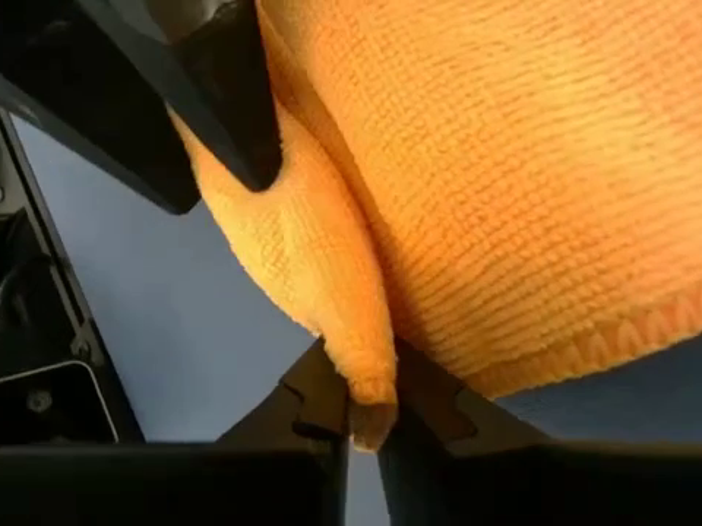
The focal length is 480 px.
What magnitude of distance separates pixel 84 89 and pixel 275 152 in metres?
0.048

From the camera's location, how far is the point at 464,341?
0.094 m

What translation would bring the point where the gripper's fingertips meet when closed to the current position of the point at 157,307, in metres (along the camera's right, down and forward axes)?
(-0.076, -0.002, 0.069)

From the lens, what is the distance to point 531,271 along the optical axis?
0.084 m

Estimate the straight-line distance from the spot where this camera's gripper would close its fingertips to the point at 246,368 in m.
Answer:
0.056

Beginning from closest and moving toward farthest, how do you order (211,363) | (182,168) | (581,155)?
(581,155) → (182,168) → (211,363)

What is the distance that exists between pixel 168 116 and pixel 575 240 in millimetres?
91

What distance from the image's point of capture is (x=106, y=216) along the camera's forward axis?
0.197 m

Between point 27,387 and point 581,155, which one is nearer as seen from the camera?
point 581,155

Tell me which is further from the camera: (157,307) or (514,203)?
(157,307)

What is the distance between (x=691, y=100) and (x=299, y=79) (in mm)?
70

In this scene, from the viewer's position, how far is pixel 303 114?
0.103m

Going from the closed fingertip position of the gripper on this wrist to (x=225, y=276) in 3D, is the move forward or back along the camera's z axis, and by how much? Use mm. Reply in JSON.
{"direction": "forward", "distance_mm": 43}

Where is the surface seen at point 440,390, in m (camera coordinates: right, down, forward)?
(0.013, 0.019, 0.074)

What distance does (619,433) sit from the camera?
0.302 feet

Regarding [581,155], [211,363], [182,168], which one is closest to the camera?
[581,155]

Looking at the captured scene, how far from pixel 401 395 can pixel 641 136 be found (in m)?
0.056

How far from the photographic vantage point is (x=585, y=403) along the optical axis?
0.312ft

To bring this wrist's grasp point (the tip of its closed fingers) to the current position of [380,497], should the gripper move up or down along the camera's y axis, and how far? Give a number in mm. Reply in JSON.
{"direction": "down", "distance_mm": 43}

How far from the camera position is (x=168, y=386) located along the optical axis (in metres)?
0.178

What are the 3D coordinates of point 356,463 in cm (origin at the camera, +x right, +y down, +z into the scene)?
(0.1, 5.5, 12.9)

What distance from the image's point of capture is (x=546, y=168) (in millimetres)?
82

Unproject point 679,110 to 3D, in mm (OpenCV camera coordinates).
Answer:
(51, -24, 78)

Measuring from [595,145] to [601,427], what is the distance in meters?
0.053

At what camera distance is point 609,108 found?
0.081 metres

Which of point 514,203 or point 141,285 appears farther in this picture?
point 141,285
